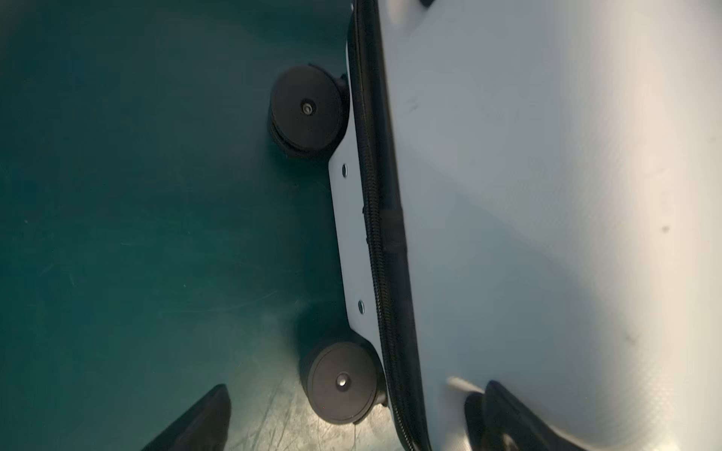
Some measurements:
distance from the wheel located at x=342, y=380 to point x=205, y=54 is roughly 27.3 cm
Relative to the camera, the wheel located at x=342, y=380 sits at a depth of 19.7 cm.
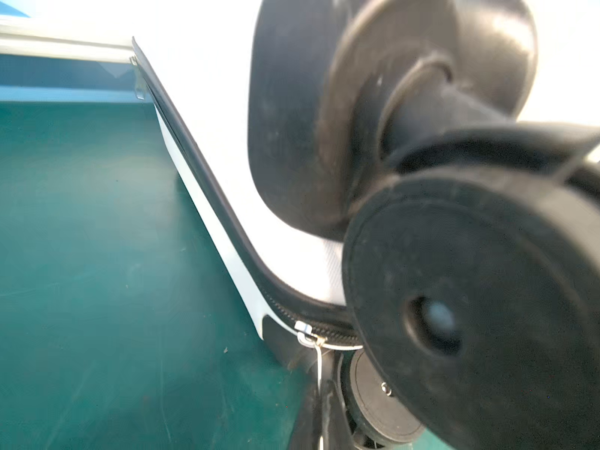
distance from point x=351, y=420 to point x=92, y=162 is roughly 35.8 cm
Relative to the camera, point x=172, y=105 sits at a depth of 16.1 cm.
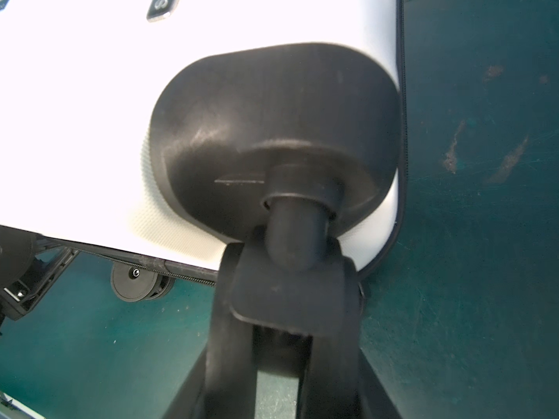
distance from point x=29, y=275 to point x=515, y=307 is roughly 44.0 cm
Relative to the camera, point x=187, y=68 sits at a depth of 7.8 cm.
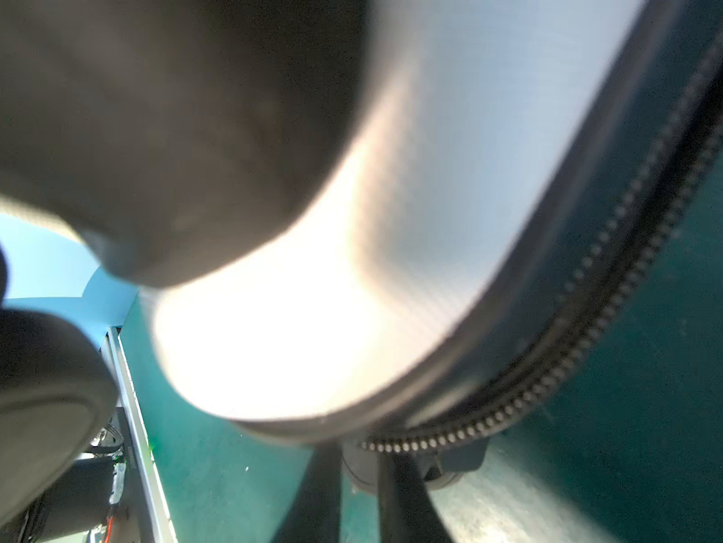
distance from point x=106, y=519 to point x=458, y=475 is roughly 38.6 cm
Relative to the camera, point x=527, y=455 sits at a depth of 13.8 cm.
